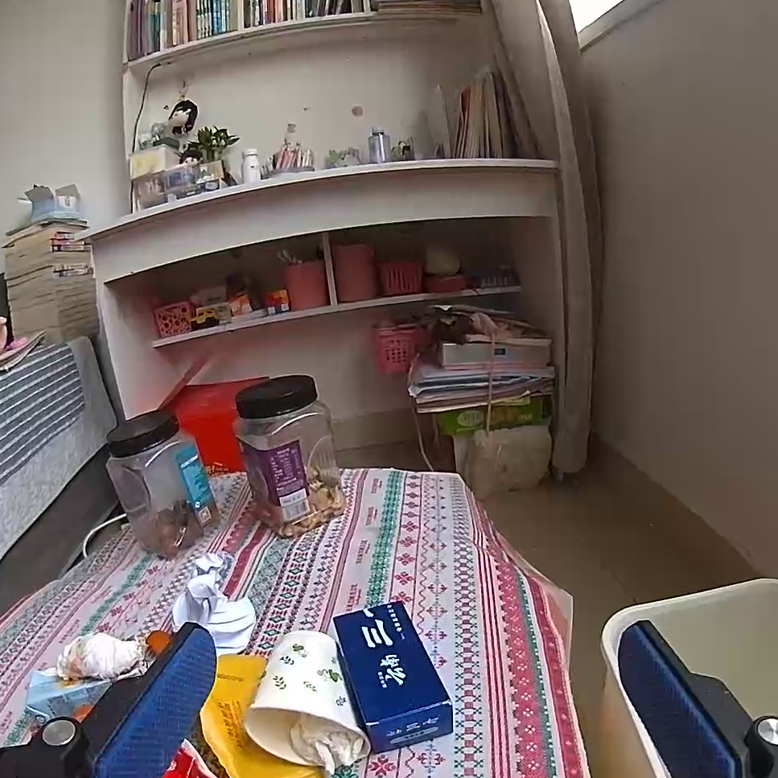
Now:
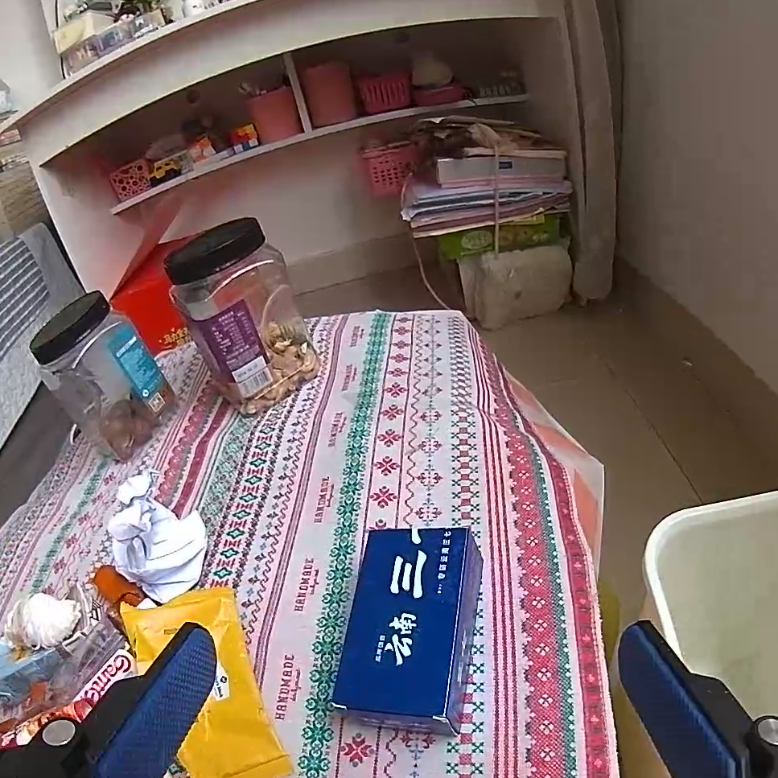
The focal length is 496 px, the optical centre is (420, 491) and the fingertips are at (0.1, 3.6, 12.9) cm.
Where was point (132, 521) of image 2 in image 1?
[208, 584]
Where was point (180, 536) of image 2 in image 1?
[235, 611]
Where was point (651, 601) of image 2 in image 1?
[611, 676]
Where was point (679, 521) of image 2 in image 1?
[634, 612]
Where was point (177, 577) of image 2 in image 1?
[229, 642]
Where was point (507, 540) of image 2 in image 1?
[497, 629]
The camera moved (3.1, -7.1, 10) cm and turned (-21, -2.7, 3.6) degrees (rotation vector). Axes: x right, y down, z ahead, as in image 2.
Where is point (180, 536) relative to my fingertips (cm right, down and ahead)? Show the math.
In image 1: (235, 611)
Lens distortion: too large to triangulate
Depth by eye ≈ 32.8 cm
Right of the camera ≈ -17.4 cm
Down from the camera ≈ 3.3 cm
Offset = (right, down, depth) − fingertips = (-17.4, 3.3, 32.8) − (0.1, 3.6, 12.9) = (-17.5, -0.3, 19.9) cm
If I closed now, would that point be between the fingertips? no
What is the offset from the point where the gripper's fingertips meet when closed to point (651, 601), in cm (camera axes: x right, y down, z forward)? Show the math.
In image 1: (611, 676)
Lens distortion: large, but it mostly cancels out here
Corrected for the turn = (611, 676) rotated by (21, 2.7, -3.6) degrees = (631, 476)
Disparity in y = 476 − 601 = -125 px
Pixels from centre = 476 − 491 = -15 px
Depth = (focal length × move down − pixels from centre × move ahead) / disparity = (496 × (-7.1) − (-15) × 10) / (-125) = (-3521.6 − (-150)) / (-125) = -3371.6 / (-125) = 27.0 cm
Right of the camera ≈ 13.8 cm
Down from the camera ≈ 6.6 cm
Offset = (right, down, depth) − fingertips = (13.8, 6.6, 27.0) − (0.1, 3.6, 12.9) = (13.7, 3.0, 14.1) cm
If I closed now, would that point be between the fingertips? no
